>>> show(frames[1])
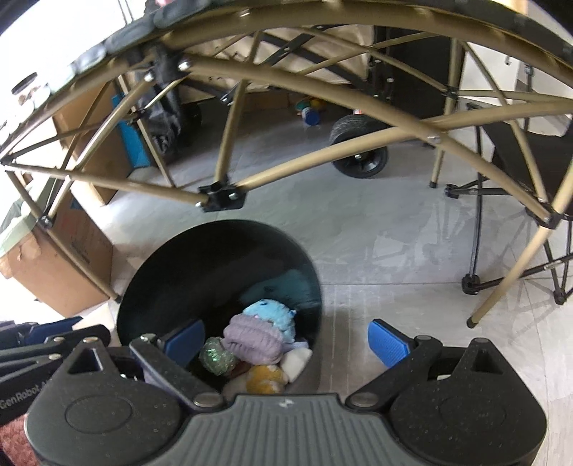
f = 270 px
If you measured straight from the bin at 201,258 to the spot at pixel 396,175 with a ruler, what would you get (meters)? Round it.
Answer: Going straight from the bin at 201,258 to the spot at pixel 396,175 covers 0.64 meters.
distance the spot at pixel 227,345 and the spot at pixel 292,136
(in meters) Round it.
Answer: Going straight from the spot at pixel 227,345 to the spot at pixel 292,136 covers 0.80 meters.
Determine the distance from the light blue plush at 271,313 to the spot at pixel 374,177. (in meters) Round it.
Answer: The distance from the light blue plush at 271,313 to the spot at pixel 374,177 is 0.53 meters.
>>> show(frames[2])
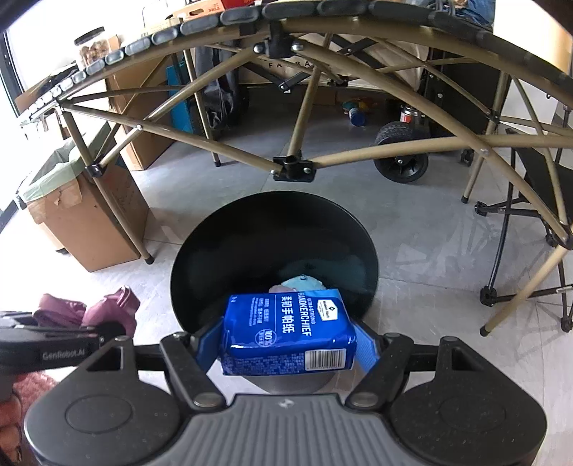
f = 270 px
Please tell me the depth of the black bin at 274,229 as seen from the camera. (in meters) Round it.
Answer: The picture puts the black bin at 274,229 at a depth of 0.38 meters.
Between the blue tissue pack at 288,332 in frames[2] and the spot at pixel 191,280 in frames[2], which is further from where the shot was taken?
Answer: Comparing how far the spot at pixel 191,280 in frames[2] and the blue tissue pack at 288,332 in frames[2] are from the camera, the farther is the spot at pixel 191,280 in frames[2].
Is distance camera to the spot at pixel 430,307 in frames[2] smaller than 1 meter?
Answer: yes
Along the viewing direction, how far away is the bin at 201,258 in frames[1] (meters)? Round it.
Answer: From the lens, the bin at 201,258 in frames[1] is about 0.33 meters away.
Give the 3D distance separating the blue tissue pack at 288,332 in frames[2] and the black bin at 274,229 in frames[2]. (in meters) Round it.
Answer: The blue tissue pack at 288,332 in frames[2] and the black bin at 274,229 in frames[2] are 0.27 meters apart.
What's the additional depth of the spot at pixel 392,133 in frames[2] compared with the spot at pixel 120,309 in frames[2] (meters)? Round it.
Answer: From the viewpoint, the spot at pixel 392,133 in frames[2] is farther than the spot at pixel 120,309 in frames[2] by approximately 0.43 meters.
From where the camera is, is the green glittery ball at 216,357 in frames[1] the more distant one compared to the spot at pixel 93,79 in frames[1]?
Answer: yes
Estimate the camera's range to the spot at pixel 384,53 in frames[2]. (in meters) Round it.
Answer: From the look of it, the spot at pixel 384,53 in frames[2] is 0.49 meters from the camera.
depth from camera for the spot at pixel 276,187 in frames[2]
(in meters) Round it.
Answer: From the look of it, the spot at pixel 276,187 in frames[2] is 0.76 meters from the camera.
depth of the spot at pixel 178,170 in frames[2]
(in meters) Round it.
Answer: The camera is separated from the spot at pixel 178,170 in frames[2] by 0.89 meters.
